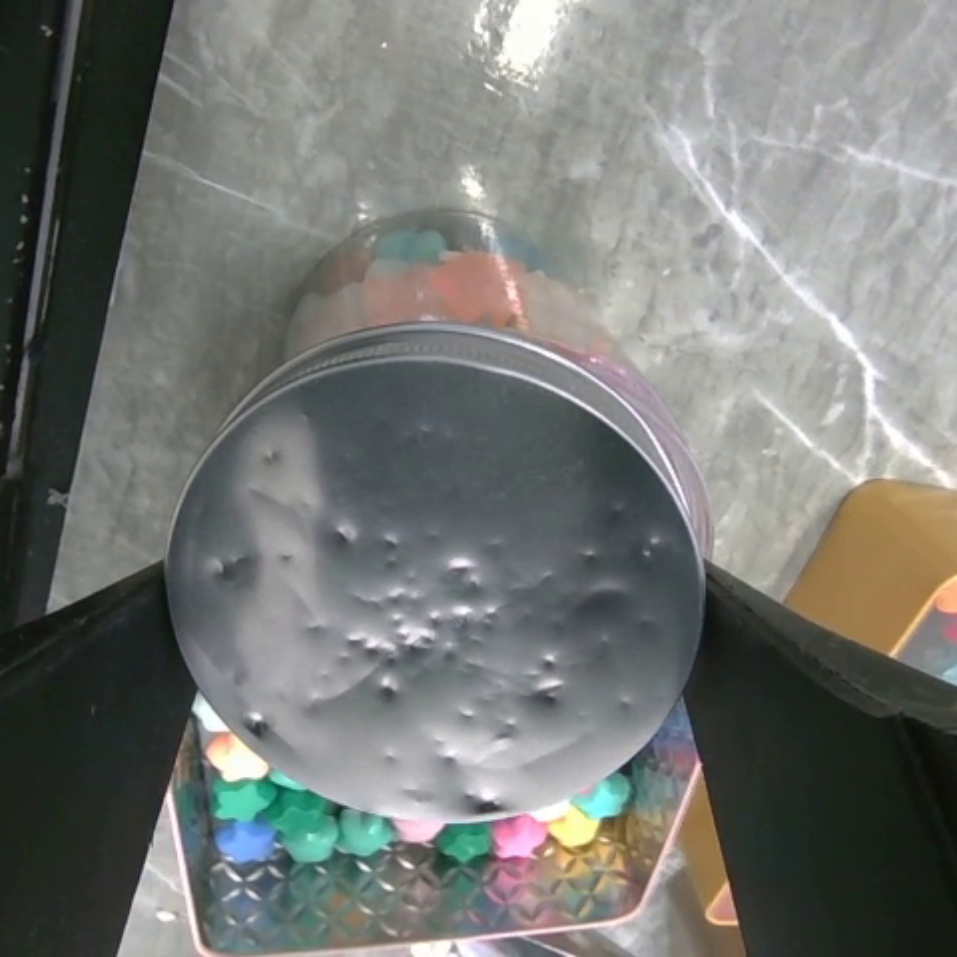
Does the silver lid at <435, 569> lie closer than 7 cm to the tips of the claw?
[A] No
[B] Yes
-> B
